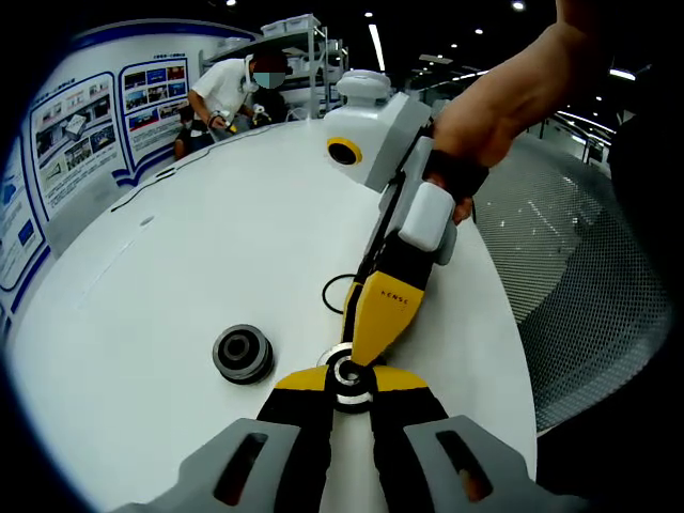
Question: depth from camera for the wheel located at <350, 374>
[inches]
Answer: 4.9

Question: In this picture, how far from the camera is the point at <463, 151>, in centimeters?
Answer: 12.9

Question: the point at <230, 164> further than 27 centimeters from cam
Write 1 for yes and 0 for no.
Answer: 1

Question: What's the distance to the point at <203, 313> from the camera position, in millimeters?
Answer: 173

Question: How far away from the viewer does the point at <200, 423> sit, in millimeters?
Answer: 100

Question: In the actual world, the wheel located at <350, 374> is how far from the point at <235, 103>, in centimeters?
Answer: 162.4

